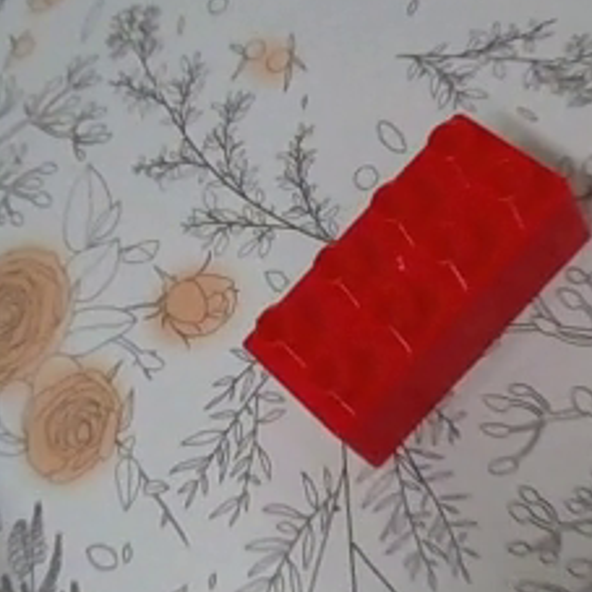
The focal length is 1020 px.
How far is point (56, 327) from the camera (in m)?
0.246
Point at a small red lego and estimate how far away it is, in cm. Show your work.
Pixel: (400, 306)
Edges: (307, 404), (533, 163)
Size in the image = √((533 - 307)² + (404 - 163)²) = 330 px
Physical size ≈ 6.1 cm
Distance = focal length × physical size / size in the image = 1020 × 6.1 / 330 = 18.9 cm
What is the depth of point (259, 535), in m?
0.204
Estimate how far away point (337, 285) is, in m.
0.194
